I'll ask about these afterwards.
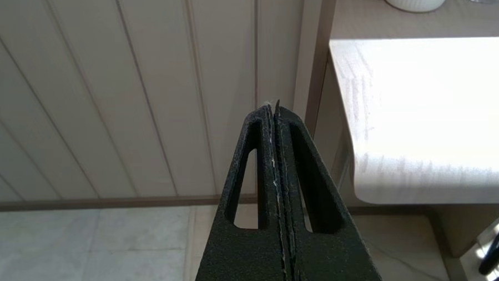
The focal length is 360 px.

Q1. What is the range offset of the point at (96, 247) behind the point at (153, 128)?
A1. 17.3 centimetres

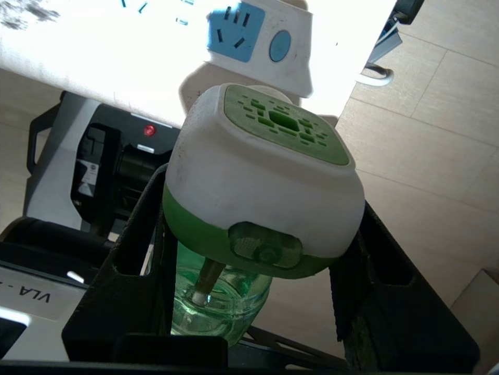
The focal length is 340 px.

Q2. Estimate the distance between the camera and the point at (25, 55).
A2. 24.9 centimetres

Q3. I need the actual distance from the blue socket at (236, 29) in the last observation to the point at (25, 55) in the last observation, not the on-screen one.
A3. 16.6 centimetres

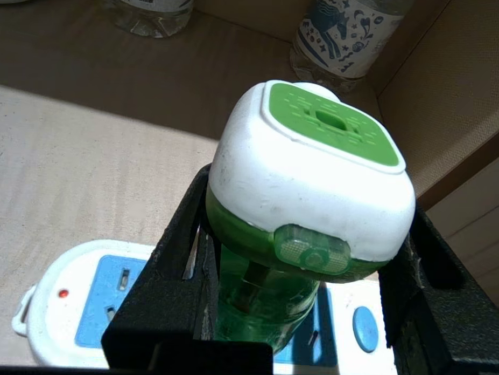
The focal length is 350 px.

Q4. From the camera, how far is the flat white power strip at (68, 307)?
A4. 14.6 centimetres

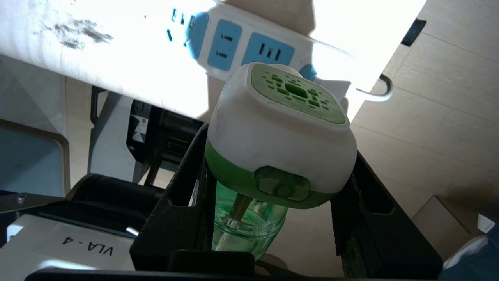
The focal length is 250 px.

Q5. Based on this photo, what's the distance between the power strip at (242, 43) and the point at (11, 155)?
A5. 132.1 centimetres

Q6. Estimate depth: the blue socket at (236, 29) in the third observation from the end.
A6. 24.6 centimetres

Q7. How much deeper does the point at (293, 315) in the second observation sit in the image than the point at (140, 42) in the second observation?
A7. 124.3 centimetres

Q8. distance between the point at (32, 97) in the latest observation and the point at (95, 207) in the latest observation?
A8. 105.5 centimetres

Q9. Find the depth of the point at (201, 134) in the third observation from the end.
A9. 8.6 centimetres

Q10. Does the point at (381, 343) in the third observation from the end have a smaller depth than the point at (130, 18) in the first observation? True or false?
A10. true

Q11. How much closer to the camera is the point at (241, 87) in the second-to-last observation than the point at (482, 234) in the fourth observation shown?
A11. 71.0 centimetres

